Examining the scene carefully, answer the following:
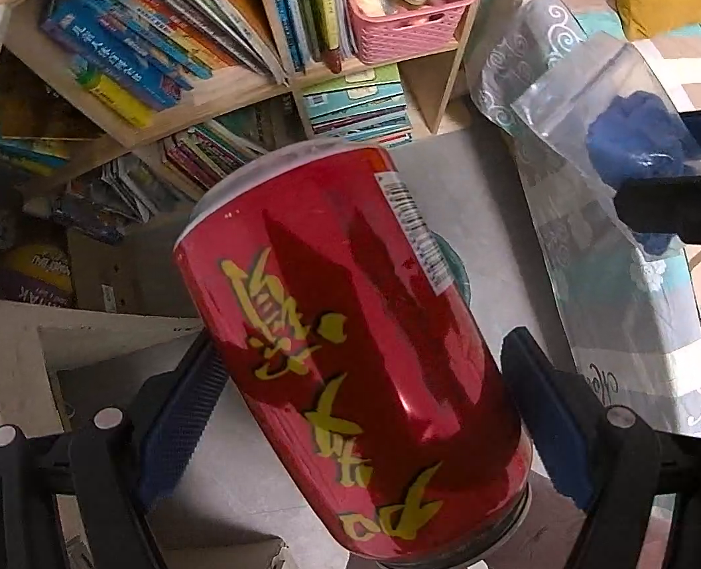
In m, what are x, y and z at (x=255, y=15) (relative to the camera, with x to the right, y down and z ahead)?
(-0.124, -0.334, 0.423)

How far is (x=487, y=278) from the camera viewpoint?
91.0 cm

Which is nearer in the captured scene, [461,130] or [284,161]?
[284,161]

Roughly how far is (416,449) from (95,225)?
92.6 centimetres

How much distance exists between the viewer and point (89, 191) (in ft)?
2.331

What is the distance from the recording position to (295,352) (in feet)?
0.257

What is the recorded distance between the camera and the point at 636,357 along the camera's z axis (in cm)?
53.6

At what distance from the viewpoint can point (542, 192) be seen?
692 mm

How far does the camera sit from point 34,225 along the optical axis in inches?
24.33

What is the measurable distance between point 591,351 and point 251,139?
2.729ft

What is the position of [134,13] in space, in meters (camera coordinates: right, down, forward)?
(-0.290, -0.340, 0.389)

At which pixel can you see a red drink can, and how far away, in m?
(357, 350), 0.077 m

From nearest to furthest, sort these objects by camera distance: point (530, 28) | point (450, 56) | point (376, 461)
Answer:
point (376, 461) → point (530, 28) → point (450, 56)

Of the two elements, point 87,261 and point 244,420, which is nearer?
point 87,261

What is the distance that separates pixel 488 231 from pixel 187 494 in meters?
0.988

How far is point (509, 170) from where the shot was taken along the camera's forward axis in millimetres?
930

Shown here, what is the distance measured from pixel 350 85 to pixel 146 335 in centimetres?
61.4

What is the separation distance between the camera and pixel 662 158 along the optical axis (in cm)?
9.2
